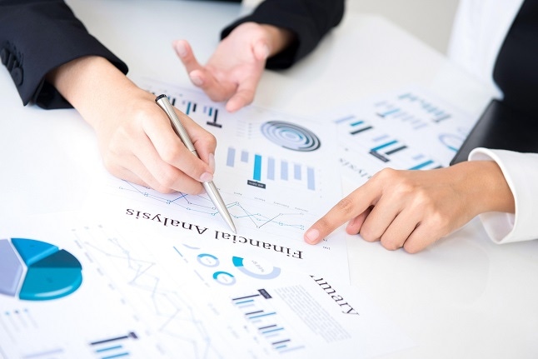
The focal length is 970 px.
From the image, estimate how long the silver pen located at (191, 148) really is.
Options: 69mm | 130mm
130mm
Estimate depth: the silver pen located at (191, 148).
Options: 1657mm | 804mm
804mm
